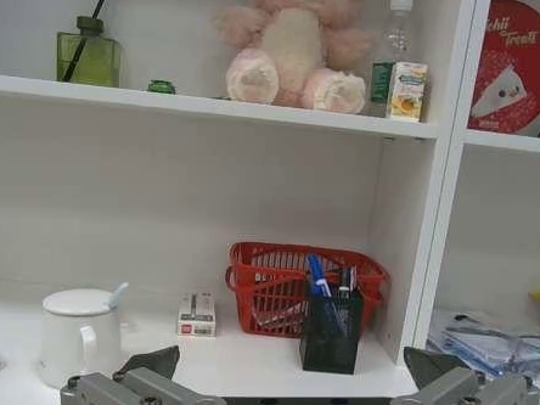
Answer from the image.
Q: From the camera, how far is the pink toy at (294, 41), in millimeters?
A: approx. 697 mm
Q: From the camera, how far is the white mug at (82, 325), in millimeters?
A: approx. 527 mm
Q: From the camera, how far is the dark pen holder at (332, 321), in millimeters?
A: approx. 639 mm
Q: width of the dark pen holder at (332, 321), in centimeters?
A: approx. 7.6 cm
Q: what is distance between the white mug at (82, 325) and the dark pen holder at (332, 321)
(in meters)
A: approx. 0.314 m
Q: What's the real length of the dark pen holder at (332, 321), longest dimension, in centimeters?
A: approx. 11.4 cm
